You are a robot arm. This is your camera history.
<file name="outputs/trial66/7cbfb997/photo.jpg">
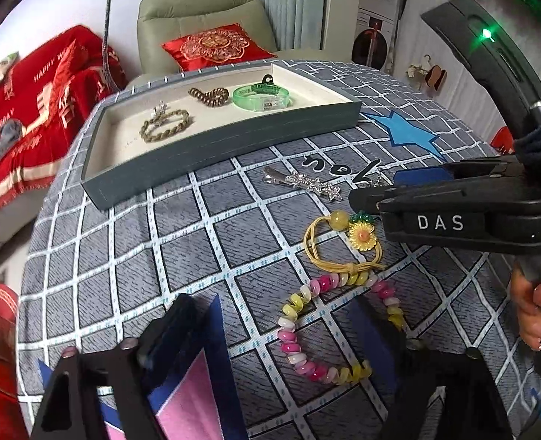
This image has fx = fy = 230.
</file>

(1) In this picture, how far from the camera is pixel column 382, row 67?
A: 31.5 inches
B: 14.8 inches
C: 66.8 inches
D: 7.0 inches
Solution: C
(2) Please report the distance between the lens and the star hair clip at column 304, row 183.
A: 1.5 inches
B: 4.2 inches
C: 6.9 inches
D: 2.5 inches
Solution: C
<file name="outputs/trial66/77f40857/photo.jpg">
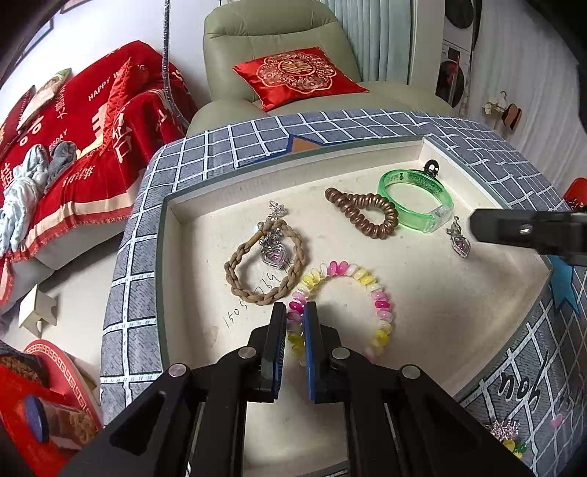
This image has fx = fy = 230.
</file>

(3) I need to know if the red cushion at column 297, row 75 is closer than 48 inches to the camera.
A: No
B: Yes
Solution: B
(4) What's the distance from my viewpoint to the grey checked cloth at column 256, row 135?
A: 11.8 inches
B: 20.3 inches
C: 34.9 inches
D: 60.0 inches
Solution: A
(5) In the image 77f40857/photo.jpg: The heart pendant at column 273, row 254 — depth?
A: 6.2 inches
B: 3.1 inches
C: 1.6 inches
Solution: A
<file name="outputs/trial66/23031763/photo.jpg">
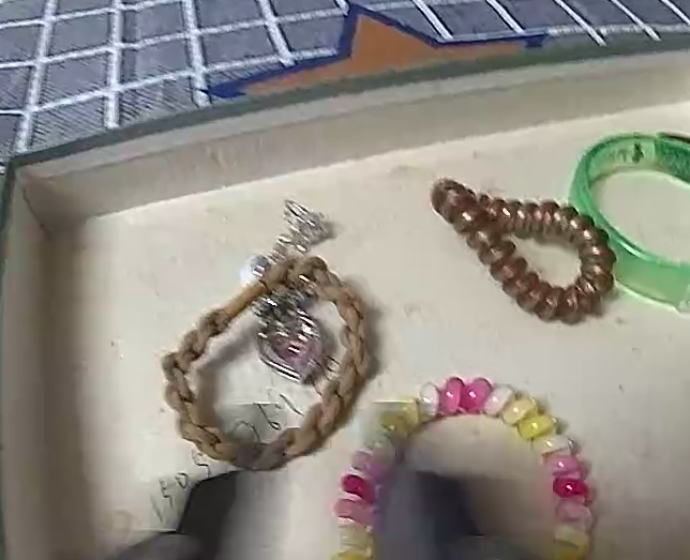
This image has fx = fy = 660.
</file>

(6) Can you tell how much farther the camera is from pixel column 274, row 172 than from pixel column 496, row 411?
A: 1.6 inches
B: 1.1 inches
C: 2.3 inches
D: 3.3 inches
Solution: C
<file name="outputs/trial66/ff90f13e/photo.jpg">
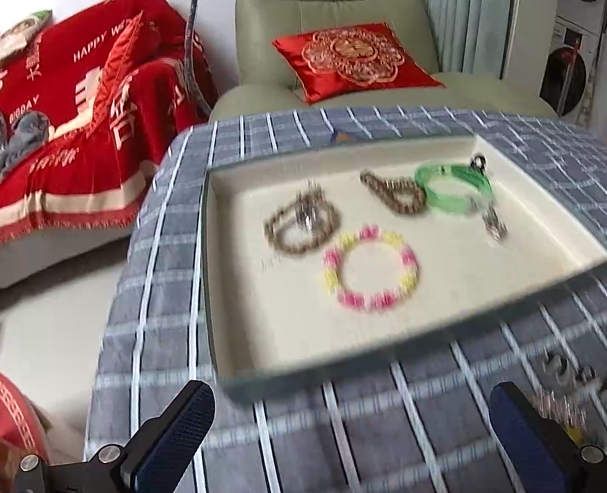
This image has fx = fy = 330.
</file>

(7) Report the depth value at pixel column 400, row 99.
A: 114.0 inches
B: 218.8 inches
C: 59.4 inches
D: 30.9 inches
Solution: D
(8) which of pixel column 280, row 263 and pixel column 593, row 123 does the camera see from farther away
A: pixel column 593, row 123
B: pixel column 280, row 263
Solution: A
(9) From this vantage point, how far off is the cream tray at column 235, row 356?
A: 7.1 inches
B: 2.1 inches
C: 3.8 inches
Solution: A
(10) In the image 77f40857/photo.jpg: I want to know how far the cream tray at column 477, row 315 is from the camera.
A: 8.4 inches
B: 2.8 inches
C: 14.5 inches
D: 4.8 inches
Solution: D
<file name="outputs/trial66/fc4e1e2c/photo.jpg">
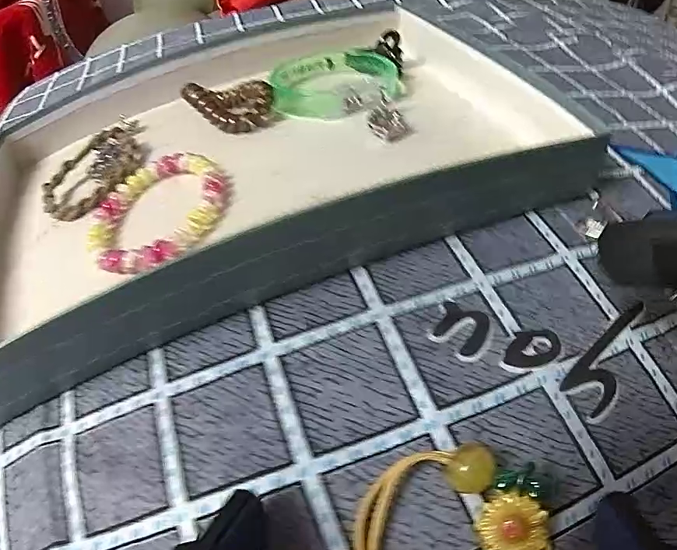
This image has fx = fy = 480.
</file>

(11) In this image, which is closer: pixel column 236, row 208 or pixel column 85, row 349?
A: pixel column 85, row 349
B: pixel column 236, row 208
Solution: A
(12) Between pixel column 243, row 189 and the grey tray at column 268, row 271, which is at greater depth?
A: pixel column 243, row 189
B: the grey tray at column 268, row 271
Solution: A
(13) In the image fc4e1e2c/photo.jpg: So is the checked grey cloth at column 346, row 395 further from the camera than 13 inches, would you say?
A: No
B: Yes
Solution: A
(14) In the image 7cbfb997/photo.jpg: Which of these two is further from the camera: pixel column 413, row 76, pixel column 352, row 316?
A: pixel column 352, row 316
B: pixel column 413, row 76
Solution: B
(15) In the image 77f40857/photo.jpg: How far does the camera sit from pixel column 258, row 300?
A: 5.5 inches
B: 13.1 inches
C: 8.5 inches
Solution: A
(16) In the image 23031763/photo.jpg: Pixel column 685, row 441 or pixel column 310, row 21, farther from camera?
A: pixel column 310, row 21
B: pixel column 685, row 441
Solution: A
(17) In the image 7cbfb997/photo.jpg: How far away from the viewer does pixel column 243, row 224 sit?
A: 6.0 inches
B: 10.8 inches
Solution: A
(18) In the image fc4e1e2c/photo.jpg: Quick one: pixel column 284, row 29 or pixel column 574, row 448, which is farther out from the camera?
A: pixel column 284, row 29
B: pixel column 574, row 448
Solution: A
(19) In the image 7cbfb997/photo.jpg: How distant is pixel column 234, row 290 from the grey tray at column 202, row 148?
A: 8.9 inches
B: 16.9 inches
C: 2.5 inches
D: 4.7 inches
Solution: D
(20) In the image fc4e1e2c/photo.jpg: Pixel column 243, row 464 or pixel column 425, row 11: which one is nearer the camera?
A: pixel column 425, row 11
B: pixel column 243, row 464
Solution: B
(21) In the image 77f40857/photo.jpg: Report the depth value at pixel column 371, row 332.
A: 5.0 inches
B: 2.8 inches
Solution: A
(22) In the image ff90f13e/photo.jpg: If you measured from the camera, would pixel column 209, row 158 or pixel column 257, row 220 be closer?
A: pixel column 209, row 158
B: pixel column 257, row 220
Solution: B
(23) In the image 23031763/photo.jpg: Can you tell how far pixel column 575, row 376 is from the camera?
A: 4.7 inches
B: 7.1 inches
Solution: B
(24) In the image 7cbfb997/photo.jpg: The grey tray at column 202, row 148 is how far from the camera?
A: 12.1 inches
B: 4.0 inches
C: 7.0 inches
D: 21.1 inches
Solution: C
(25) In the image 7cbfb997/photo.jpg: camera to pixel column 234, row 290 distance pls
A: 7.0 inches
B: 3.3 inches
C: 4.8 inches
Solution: C
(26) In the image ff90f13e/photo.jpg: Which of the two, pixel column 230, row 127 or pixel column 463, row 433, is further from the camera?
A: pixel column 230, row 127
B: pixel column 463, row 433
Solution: A
